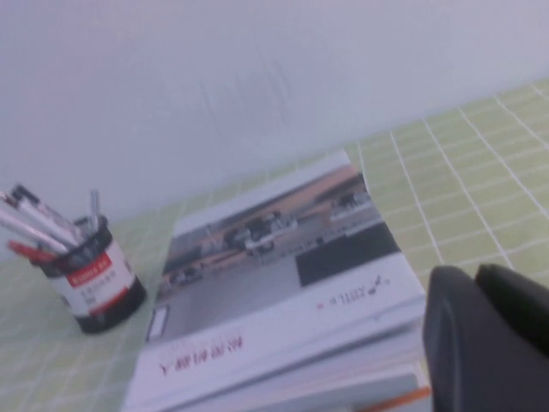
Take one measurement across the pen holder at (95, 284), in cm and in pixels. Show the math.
Physical span ~ 10.0 cm
Edge pixels: (75, 248), (124, 319)
Span in pixels = sqrt((124 - 75)**2 + (319 - 248)**2) = 86 px
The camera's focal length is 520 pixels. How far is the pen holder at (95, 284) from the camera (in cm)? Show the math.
Distance from the camera = focal length * physical span / span in pixels = 520 * 10.0 / 86 = 60.5 cm
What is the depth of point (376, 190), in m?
0.621
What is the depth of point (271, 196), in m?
0.563
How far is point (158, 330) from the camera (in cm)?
41.9
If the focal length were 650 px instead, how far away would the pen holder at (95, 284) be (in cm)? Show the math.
Distance from the camera = focal length * physical span / span in pixels = 650 * 10.0 / 86 = 75.6 cm
